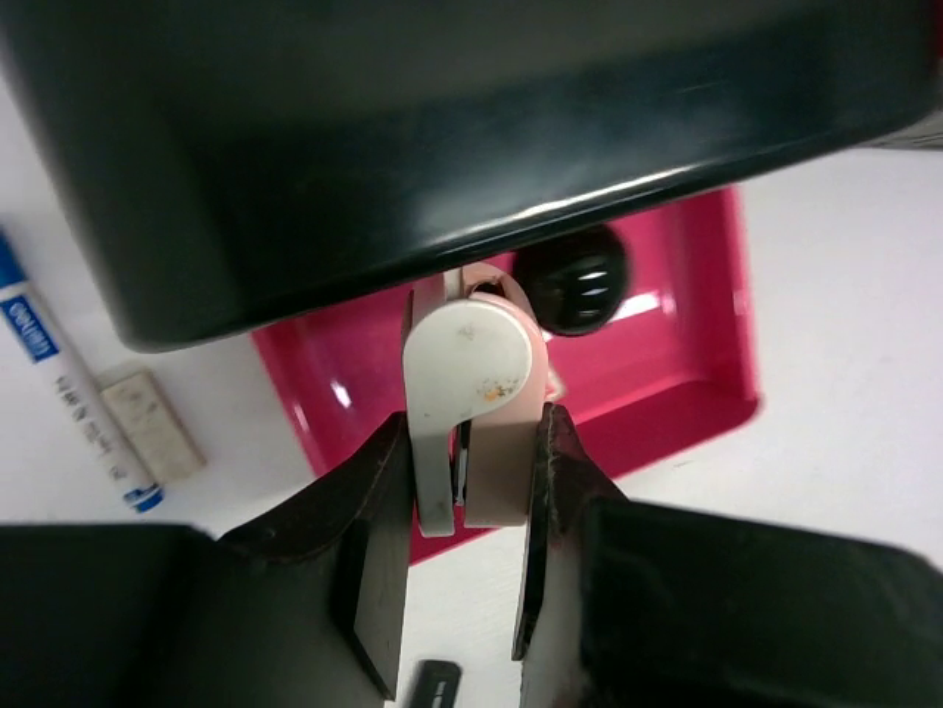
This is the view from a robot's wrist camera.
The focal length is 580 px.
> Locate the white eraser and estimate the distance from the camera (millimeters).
(149, 421), 259 mm
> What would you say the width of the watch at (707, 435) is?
I'd need a view that shows the watch, and this one doesn't.
